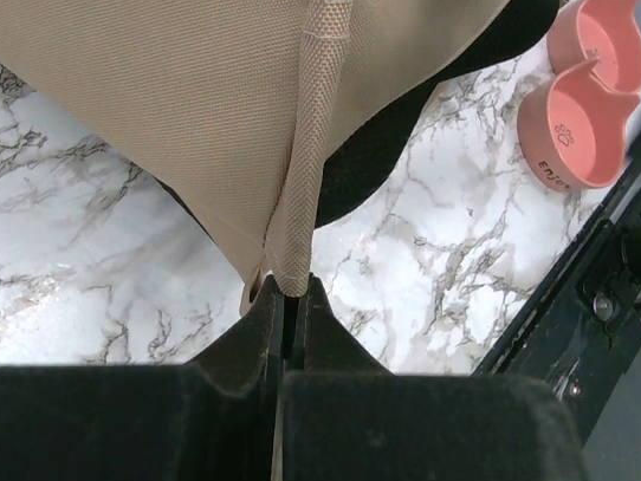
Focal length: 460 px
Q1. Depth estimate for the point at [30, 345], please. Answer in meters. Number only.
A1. 0.273

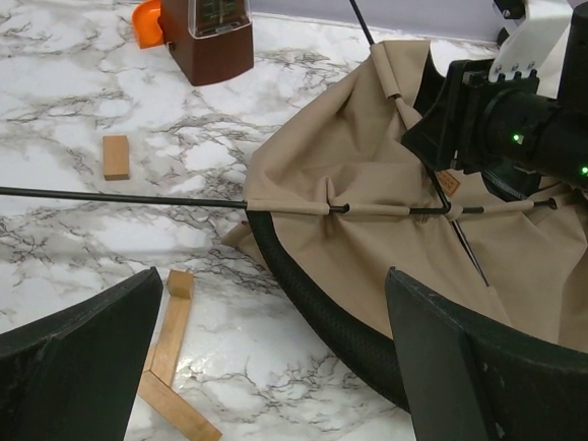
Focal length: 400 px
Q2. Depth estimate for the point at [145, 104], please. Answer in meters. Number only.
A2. 0.479

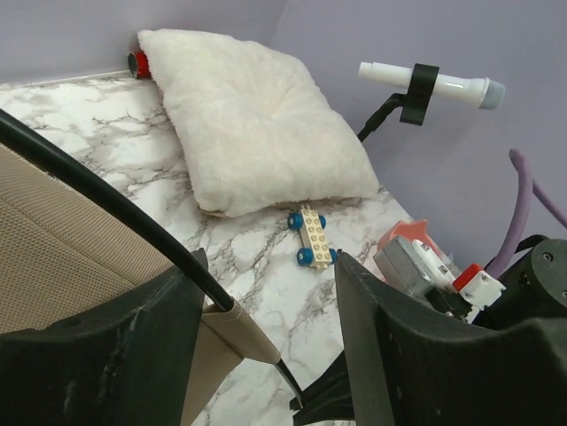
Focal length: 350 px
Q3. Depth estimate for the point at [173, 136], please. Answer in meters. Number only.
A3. 0.571

